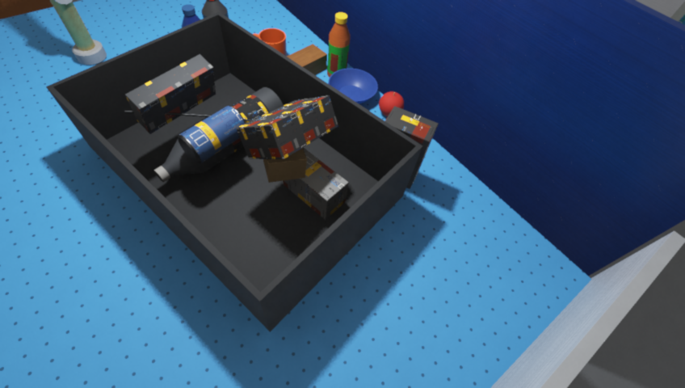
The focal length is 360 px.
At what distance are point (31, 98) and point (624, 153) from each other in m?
1.35

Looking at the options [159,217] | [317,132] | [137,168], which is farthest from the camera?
[137,168]

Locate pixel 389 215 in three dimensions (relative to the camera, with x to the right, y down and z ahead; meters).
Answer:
(0.103, 0.047, 0.789)

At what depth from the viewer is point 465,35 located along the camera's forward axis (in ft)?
2.89

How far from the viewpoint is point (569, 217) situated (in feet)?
2.90

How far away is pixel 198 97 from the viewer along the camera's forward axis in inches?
30.64

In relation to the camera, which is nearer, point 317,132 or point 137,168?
point 317,132

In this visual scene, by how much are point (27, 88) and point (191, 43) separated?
44.9 cm

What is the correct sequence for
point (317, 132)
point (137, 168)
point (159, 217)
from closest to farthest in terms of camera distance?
point (317, 132), point (159, 217), point (137, 168)

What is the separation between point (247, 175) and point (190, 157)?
5.25 inches

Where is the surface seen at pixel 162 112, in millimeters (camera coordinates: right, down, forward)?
(-360, -163, 726)

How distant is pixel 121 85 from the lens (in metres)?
0.79

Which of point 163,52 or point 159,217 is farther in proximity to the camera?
point 163,52

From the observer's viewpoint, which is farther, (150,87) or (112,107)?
(112,107)

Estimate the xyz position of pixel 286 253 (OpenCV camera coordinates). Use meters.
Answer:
(-0.111, 0.117, 0.715)

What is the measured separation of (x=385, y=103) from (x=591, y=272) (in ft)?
2.20

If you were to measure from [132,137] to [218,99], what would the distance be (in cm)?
22.5

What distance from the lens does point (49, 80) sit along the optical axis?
36.73 inches

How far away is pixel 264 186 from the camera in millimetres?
800

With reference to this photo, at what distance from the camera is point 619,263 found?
0.68 m

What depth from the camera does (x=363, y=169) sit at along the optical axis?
0.85 meters

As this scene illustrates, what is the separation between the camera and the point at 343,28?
91.5 cm

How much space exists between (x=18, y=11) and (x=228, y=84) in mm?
1418
